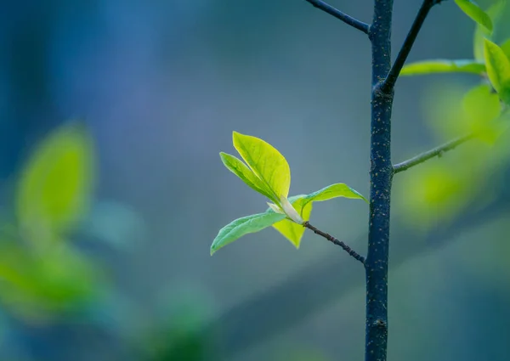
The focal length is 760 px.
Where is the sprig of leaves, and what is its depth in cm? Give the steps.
Position in the image: (272, 188)
Endpoints: (219, 154), (309, 217)
Span in the image = sqrt((309 - 219)**2 + (217 - 154)**2) = 110 px
Physical span ~ 4.6 cm
Depth = focal length * physical span / span in the image = 760 * 4.6 / 110 = 31.8 cm
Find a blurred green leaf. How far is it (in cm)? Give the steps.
Position in the image: (56, 182)
Endpoints: (36, 235), (79, 123)
Span in the image = sqrt((79 - 36)**2 + (235 - 123)**2) = 120 px
Physical span ~ 5.9 cm
Depth = focal length * physical span / span in the image = 760 * 5.9 / 120 = 37.4 cm
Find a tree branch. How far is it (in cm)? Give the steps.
Position in the image: (431, 154)
Endpoints: (393, 171), (473, 134)
Span in the image = sqrt((473 - 393)**2 + (171 - 134)**2) = 88 px
Physical span ~ 3.9 cm
Depth = focal length * physical span / span in the image = 760 * 3.9 / 88 = 33.7 cm
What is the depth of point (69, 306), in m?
0.387
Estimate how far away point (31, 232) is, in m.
0.385
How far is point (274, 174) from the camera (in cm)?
32.2
